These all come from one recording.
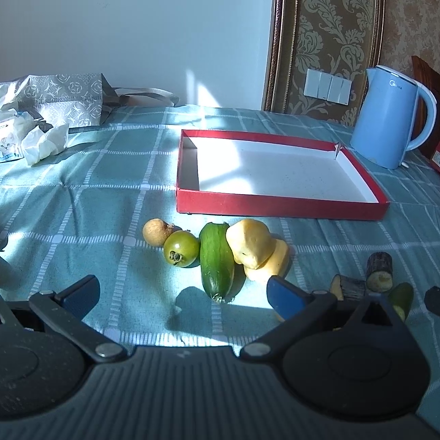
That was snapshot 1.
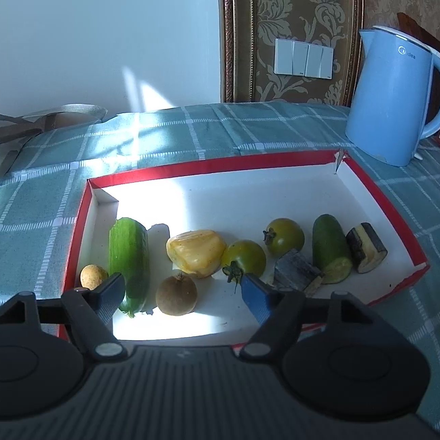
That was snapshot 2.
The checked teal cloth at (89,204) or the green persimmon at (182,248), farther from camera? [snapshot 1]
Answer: The farther one is the checked teal cloth.
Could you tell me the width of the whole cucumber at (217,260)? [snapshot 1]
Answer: About 3.1 centimeters.
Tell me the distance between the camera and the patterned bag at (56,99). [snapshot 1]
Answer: It's about 45.8 centimeters away.
